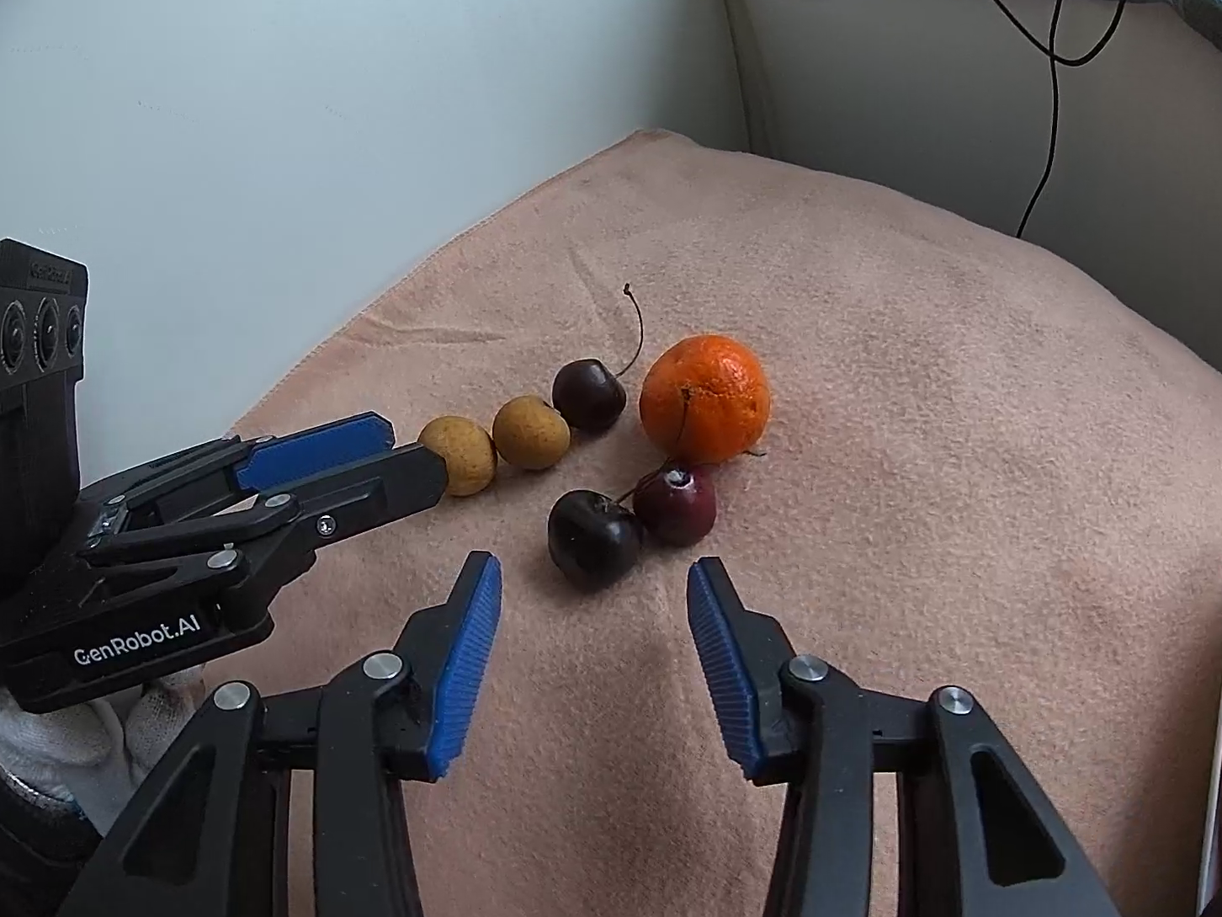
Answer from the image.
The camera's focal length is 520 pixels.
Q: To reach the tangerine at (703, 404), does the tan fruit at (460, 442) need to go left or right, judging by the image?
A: right
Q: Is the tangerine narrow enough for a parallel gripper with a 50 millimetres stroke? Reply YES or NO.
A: YES.
